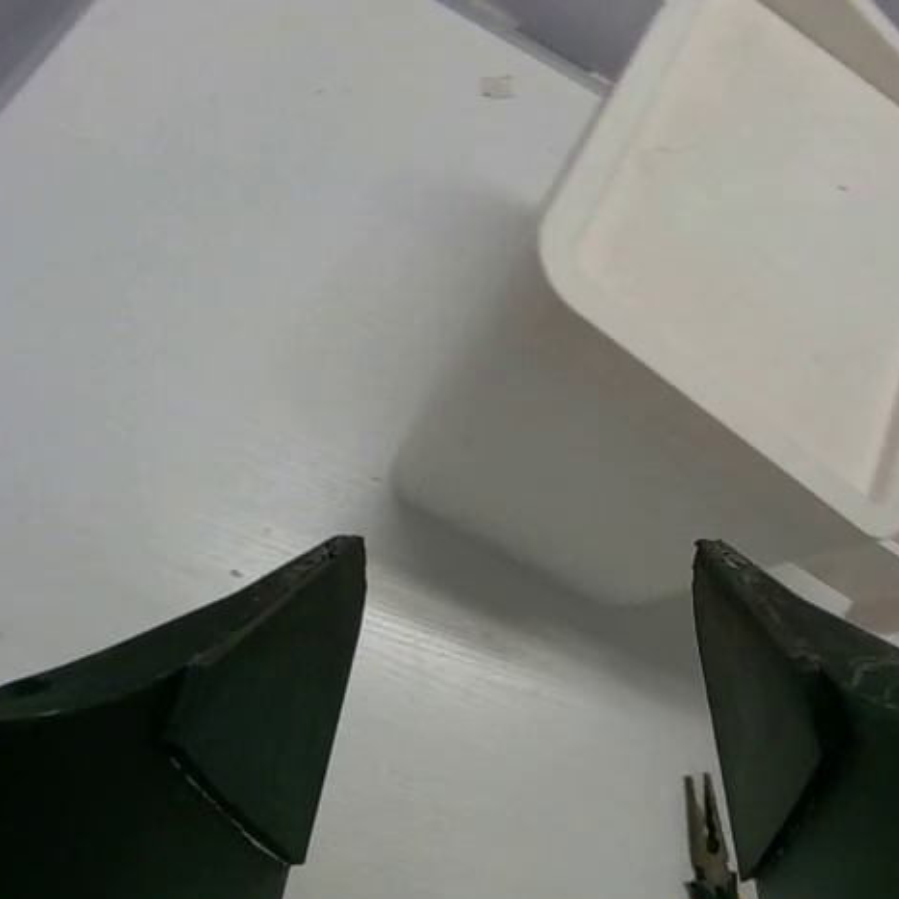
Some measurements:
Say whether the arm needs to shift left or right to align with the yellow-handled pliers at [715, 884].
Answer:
right
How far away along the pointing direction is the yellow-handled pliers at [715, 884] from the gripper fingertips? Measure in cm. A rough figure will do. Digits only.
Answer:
2
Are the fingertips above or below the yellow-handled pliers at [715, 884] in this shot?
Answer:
above
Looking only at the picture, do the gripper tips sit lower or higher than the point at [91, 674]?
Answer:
higher
